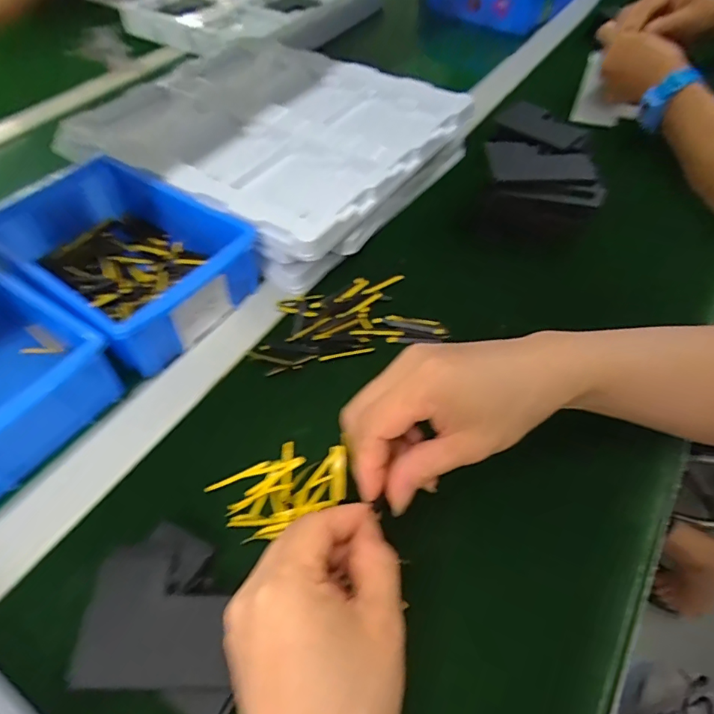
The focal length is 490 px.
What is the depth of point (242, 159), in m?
0.505
